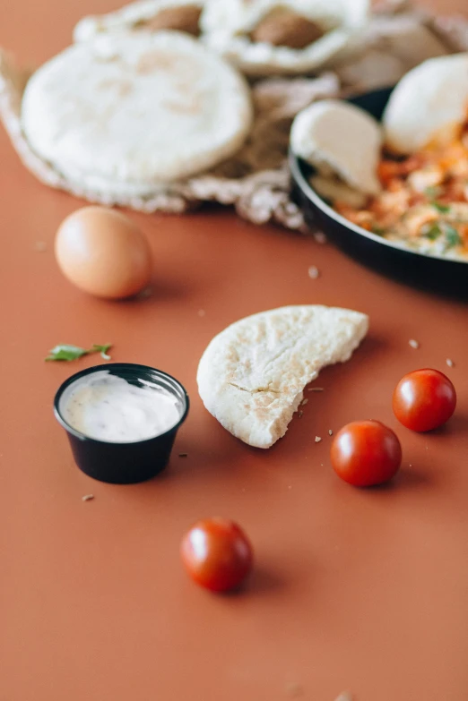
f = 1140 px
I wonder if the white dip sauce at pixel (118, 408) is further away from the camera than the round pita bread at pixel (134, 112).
No.
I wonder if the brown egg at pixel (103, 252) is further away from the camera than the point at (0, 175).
No.
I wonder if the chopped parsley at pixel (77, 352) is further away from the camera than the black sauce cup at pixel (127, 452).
Yes.
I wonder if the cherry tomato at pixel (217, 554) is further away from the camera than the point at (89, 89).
No.
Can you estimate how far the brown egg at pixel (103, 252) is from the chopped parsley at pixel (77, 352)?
Approximately 5.7 centimeters.
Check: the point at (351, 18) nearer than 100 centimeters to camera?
Yes.
